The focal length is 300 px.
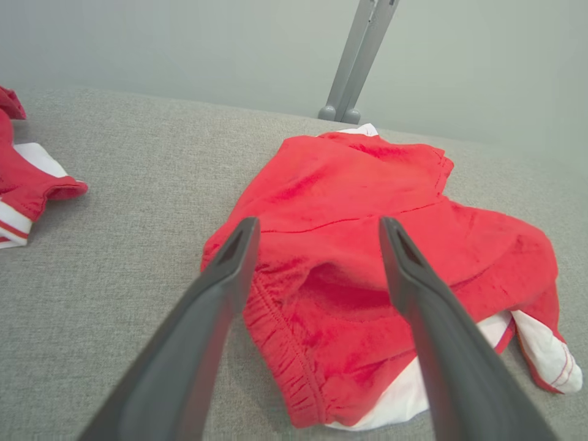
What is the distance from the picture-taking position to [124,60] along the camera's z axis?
0.568 m

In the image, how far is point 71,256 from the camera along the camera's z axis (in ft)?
0.660

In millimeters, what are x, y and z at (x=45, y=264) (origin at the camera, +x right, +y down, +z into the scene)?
(-158, 28, 194)

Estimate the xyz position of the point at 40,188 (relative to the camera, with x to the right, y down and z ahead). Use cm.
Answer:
(-16.2, -2.1, 19.3)

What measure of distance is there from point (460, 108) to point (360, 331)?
0.775 m

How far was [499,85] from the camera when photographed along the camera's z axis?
0.705 m

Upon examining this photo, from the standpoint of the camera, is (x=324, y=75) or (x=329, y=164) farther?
(x=324, y=75)

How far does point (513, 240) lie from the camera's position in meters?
0.216

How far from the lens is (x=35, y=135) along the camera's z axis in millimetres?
265

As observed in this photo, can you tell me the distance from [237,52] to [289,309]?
0.586 meters

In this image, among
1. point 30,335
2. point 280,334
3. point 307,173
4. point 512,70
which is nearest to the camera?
point 280,334

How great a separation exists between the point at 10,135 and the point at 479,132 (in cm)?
96.6

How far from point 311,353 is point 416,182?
0.631 feet

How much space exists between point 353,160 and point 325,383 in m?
0.197

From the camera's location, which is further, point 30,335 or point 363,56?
point 363,56

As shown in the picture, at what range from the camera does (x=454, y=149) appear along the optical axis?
0.454 m

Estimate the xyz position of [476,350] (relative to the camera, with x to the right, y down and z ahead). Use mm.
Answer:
(38, 27, 60)

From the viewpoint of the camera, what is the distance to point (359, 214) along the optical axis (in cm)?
20.1

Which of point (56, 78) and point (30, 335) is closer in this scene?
point (30, 335)

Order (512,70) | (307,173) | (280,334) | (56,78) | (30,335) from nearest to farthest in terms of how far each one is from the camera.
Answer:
(280,334) < (30,335) < (307,173) < (56,78) < (512,70)

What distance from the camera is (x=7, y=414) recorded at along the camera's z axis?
148mm

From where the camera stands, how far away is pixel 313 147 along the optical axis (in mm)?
289

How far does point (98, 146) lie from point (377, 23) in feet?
1.847
